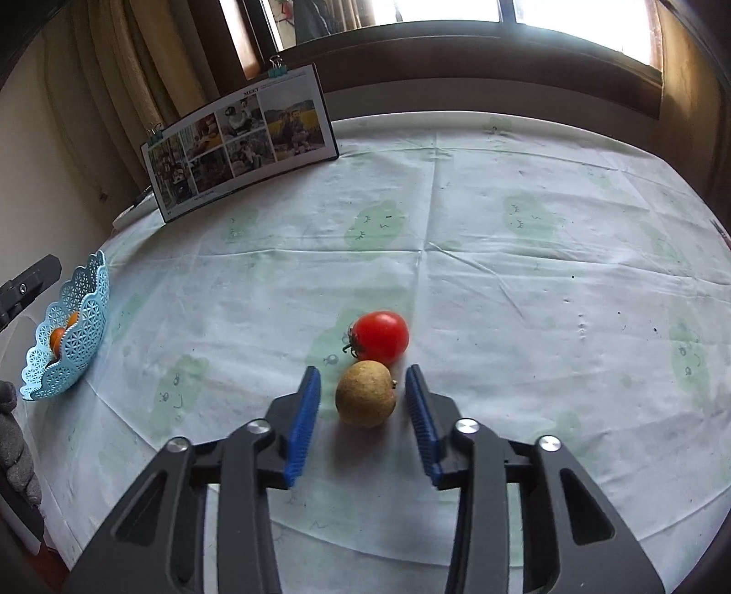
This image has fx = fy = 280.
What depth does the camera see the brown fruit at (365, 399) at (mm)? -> around 106mm
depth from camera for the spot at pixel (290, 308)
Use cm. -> around 17.6cm
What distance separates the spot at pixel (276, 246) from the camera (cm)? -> around 22.4cm
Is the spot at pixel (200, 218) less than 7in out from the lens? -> no
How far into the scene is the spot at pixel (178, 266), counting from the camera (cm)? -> around 25.0cm
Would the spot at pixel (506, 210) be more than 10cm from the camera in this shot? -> yes
